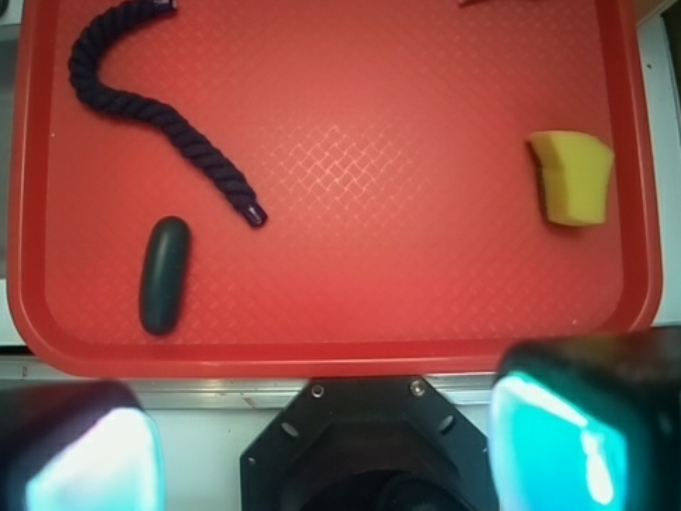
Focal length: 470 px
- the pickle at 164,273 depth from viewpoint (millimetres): 292
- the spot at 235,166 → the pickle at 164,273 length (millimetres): 85
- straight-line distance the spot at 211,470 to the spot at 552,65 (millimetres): 374
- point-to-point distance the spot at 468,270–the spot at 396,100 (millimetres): 128
